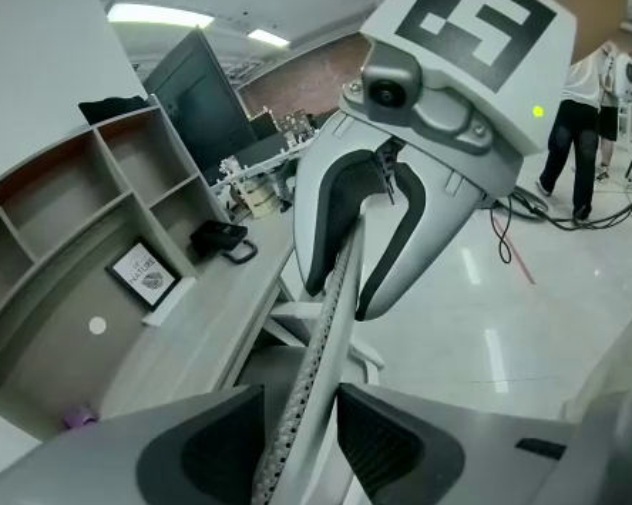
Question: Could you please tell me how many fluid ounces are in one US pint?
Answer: There are 16 US fluid ounces in one US pint.

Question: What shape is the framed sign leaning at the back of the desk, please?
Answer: The framed sign is rectangular.

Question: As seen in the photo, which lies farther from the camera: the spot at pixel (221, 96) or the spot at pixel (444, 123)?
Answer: the spot at pixel (221, 96)

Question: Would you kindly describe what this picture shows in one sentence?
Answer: A robot's grippers hold the edge of a light-coloured object with a perforated strip beside a desk with shelves in an office-like room, with people standing in the background.

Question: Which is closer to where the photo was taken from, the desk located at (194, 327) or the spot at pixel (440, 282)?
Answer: the desk located at (194, 327)

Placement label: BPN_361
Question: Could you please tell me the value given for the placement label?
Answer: It is BPN_361.

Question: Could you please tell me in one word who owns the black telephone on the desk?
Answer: Unknown

